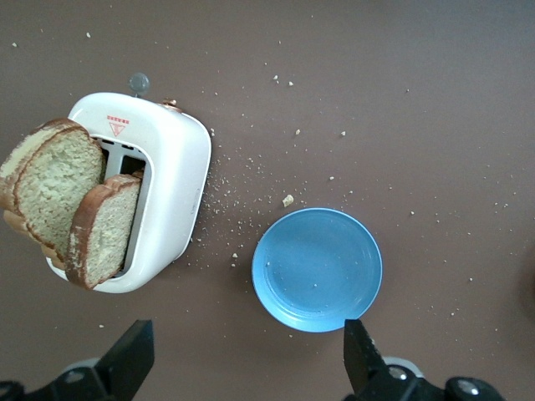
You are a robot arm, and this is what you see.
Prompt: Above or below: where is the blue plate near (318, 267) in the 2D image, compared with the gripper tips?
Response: Above

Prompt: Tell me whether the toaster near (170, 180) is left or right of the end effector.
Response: left

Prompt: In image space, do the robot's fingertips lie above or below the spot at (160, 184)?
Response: Below

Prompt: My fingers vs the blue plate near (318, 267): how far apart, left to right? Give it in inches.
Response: right by 3.3

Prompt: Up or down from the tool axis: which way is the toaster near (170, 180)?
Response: up

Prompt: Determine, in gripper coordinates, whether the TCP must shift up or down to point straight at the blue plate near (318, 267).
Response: down

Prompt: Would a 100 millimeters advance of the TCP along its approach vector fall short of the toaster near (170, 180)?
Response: Yes

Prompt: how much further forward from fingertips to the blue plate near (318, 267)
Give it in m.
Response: 0.339

